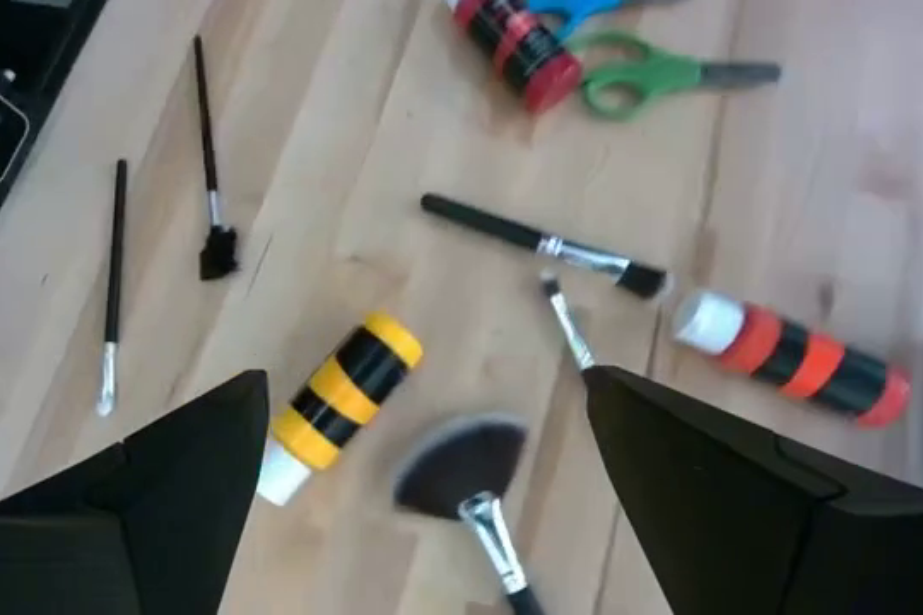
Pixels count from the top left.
> the depth at the red-orange paint bottle at x=763, y=347?
(A) 0.158 metres
(B) 0.257 metres
(C) 0.418 metres
B
> How far am I from the thin black brush at x=219, y=246, measured at the fingertips?
(A) 0.116 metres
(B) 0.411 metres
(C) 0.218 metres
C
> For alignment with the red-orange paint bottle at x=763, y=347, is a rightward move of the end effector required?
(A) Yes
(B) No
A
